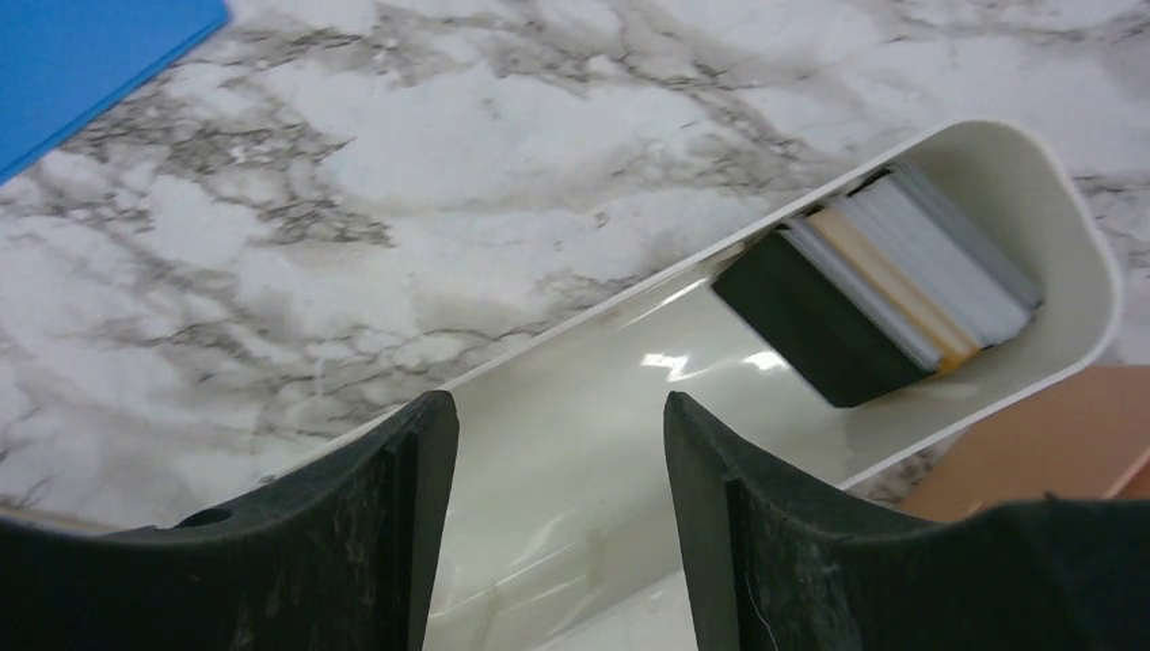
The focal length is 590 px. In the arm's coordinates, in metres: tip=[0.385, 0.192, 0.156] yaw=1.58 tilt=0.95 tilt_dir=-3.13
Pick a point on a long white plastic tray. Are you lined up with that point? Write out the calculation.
Long white plastic tray: at (560, 541)
Where the gripper would land if lowered vertically: (568, 391)
Gap right in the picture: about -0.005 m
Gap up in the picture: about -0.073 m
Picture right, in the arm's axes = (cos(yaw), sin(yaw)) = (cos(1.58), sin(1.58)) = (-0.009, 1.000)
Picture up, in the arm's axes = (-sin(yaw), cos(yaw)) = (-1.000, -0.009)
Move = gap right * picture right + gap up * picture up = -0.005 * (-0.009, 1.000) + (-0.073) * (-1.000, -0.009) = (0.073, -0.004) m
New position = tip + move = (0.385, 0.192) + (0.073, -0.004) = (0.458, 0.188) m
Distance to move = sqrt(0.073^2 + (-0.004)^2) = 0.073 m
Lined up (within 0.02 m)? 0.073 >= 0.02, so no
